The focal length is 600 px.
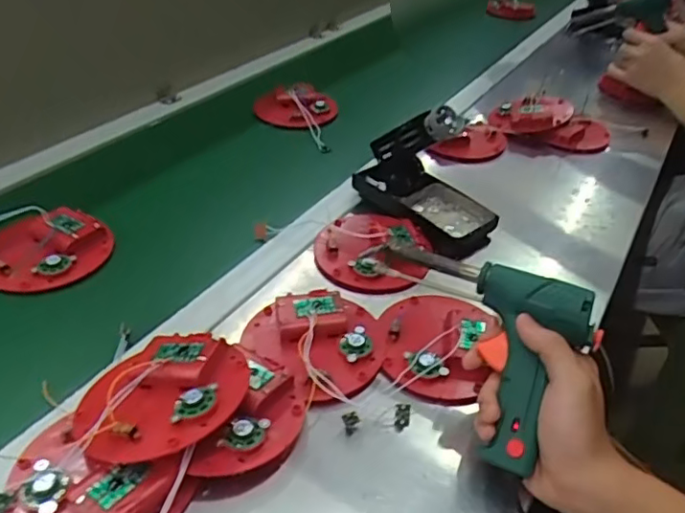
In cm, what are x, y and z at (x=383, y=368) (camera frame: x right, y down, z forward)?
(3.5, 9.4, 50.5)

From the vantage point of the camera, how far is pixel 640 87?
102.2cm

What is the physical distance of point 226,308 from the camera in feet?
2.103

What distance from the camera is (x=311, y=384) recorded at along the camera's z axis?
48.2 cm

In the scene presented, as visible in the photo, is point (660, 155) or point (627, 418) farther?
point (627, 418)

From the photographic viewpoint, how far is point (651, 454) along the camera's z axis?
1139 millimetres

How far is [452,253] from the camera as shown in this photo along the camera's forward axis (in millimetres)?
641

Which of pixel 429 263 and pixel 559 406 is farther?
pixel 429 263

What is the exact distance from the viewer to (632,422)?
1.125 m

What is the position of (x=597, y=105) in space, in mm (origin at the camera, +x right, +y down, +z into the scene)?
(447, -265, 1024)

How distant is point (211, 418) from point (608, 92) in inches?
36.21

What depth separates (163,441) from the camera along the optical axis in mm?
400

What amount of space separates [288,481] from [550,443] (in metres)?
0.185

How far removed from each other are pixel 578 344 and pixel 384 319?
0.597 ft

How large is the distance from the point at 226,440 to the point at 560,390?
23.0cm

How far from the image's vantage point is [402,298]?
580 millimetres

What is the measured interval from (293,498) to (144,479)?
0.101 m

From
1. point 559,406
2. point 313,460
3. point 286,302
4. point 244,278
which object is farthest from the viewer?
point 244,278

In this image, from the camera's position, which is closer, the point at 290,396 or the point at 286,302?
the point at 290,396

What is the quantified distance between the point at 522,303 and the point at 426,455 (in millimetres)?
135

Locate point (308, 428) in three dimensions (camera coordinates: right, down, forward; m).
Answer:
(-0.026, 0.131, 0.457)

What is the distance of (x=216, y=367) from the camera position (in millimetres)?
448

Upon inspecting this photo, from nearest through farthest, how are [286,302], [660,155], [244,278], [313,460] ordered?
[313,460] → [286,302] → [244,278] → [660,155]
